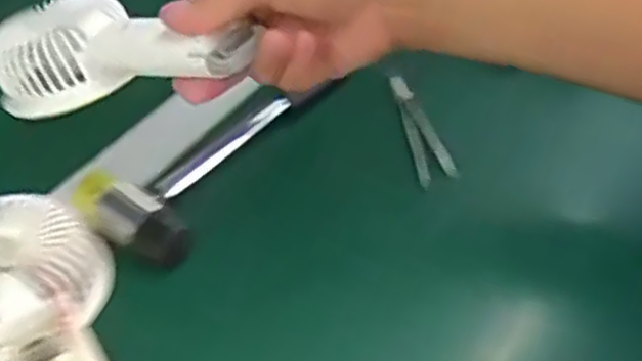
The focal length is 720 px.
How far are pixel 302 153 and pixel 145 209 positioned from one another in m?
0.121

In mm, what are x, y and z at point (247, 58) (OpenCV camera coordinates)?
(-36, -63, 373)

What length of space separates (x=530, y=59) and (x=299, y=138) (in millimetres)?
184

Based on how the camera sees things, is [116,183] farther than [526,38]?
Yes

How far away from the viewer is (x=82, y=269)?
40.0 cm

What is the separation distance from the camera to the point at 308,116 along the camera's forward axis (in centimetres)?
49.6

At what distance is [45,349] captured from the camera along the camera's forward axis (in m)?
0.365

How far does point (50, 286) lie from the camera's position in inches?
14.94

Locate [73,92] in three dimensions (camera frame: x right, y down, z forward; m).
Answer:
(-0.139, -0.052, 0.434)

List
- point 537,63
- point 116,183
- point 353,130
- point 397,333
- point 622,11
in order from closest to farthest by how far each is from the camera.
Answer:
point 622,11 → point 537,63 → point 116,183 → point 353,130 → point 397,333

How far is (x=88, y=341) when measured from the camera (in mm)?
379

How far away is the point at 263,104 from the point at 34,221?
162 millimetres

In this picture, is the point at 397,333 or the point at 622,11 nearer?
the point at 622,11

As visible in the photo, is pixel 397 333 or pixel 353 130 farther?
pixel 397 333

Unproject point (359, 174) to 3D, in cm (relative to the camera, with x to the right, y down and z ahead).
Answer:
(2.8, -0.5, 49.9)

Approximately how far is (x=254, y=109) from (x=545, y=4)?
22.4 centimetres

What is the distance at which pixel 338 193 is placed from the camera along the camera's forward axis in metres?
0.510

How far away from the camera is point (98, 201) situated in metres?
0.428

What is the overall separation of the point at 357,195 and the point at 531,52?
18.2 cm

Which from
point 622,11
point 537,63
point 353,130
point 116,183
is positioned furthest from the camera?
point 353,130

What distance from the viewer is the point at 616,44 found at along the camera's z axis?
0.349 m

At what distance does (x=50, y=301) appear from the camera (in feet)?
1.240

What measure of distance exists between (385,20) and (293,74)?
5.6 cm
